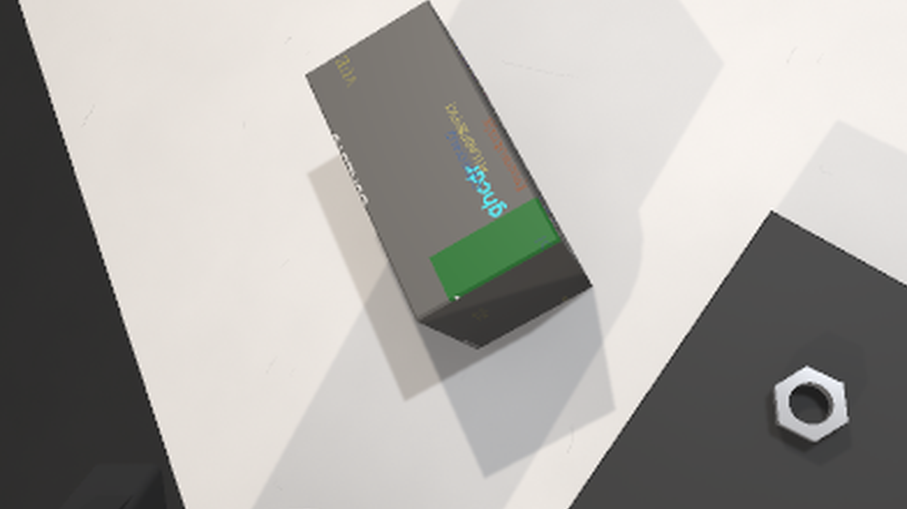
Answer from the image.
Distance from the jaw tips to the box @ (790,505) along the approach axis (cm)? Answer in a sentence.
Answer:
For the fingertips to be even with the box @ (790,505), the arm must advance 8.3 cm.
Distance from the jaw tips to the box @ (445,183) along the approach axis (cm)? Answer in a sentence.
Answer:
For the fingertips to be even with the box @ (445,183), the arm must advance 12.3 cm.
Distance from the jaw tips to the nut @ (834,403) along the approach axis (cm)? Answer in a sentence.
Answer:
For the fingertips to be even with the nut @ (834,403), the arm must advance 8.6 cm.
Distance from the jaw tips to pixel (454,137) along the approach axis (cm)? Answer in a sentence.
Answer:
For the fingertips to be even with pixel (454,137), the arm must advance 13.0 cm.
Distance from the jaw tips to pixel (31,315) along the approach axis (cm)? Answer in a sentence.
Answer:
For the fingertips to be even with pixel (31,315), the arm must advance 21.4 cm.
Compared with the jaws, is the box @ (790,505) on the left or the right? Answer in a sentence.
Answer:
Aligning the TCP with the box @ (790,505) requires a shift to the right.
